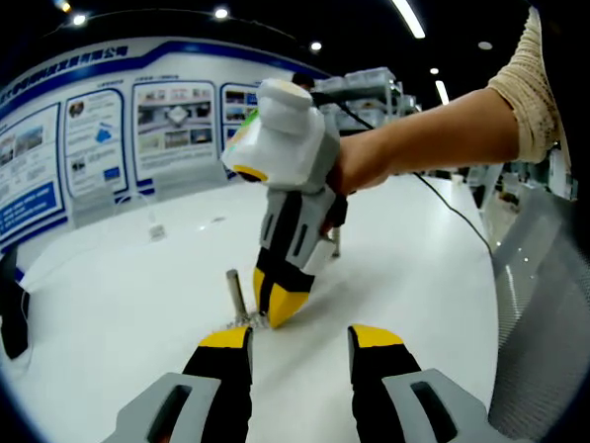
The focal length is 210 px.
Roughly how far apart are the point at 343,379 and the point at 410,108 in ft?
10.773

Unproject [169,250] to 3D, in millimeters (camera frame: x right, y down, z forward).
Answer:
(-244, 55, 353)

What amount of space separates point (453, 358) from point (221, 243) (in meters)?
0.392

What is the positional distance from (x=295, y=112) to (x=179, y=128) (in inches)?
85.32

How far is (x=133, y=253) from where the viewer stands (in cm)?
34.0

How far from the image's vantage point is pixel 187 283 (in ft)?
0.832

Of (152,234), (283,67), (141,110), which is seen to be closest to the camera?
(152,234)

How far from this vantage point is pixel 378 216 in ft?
1.631

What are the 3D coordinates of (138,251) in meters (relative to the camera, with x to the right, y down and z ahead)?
(-0.328, 0.060, 0.348)

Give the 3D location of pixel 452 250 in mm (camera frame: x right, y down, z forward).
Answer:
(285, 50, 300)

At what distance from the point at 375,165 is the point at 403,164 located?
33 mm

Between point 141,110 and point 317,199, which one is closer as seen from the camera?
point 317,199

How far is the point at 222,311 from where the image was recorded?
20.4 cm

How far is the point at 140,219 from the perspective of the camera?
60.0 cm

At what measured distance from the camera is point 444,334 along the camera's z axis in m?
0.144

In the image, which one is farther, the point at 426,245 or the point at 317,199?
the point at 426,245

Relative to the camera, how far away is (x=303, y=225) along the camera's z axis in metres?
0.166

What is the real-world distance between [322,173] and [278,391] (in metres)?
0.166

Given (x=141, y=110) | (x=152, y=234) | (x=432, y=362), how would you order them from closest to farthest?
(x=432, y=362) → (x=152, y=234) → (x=141, y=110)

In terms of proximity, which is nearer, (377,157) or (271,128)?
(271,128)

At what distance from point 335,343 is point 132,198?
2.120 meters

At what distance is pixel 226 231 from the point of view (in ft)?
1.439

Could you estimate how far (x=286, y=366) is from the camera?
141mm
